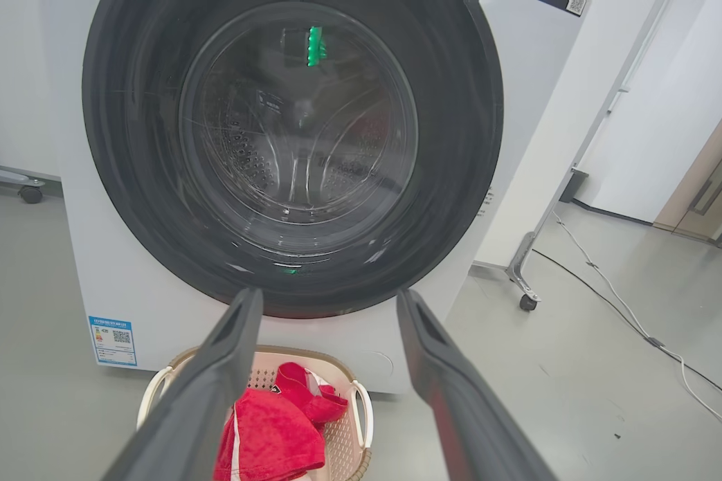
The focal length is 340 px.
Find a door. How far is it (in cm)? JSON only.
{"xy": [294, 152], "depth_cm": 40.4}
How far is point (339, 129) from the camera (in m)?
0.390
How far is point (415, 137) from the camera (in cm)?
36.7
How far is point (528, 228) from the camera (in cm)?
95.5
